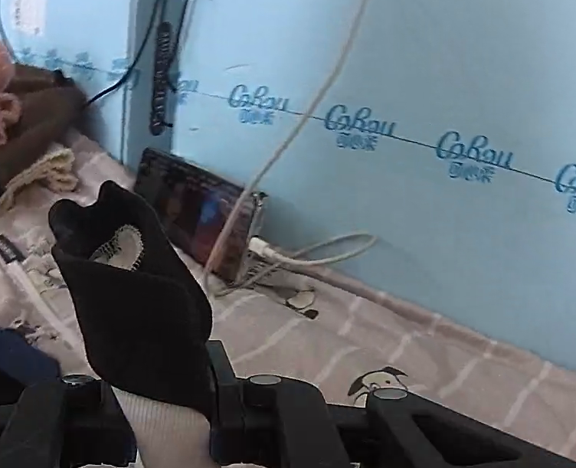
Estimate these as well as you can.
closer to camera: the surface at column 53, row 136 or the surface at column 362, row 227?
The surface at column 362, row 227.
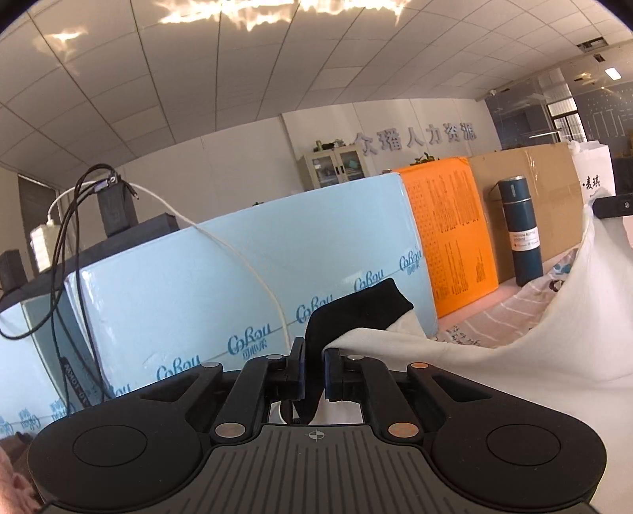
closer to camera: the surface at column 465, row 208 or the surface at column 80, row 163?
The surface at column 465, row 208.
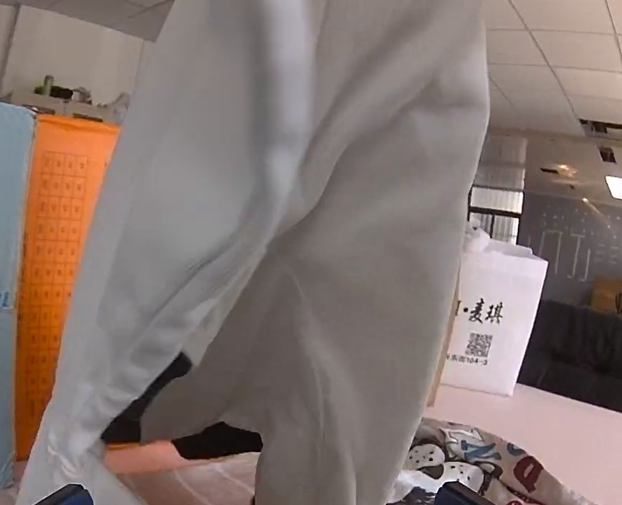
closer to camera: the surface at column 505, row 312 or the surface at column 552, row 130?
The surface at column 505, row 312.
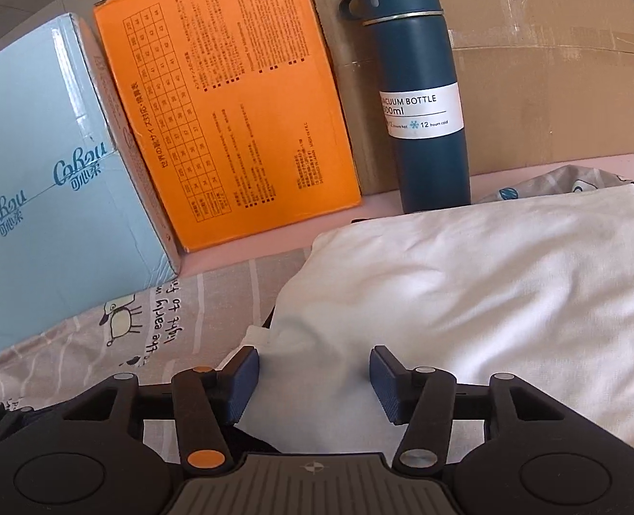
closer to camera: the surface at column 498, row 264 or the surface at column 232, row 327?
The surface at column 498, row 264.
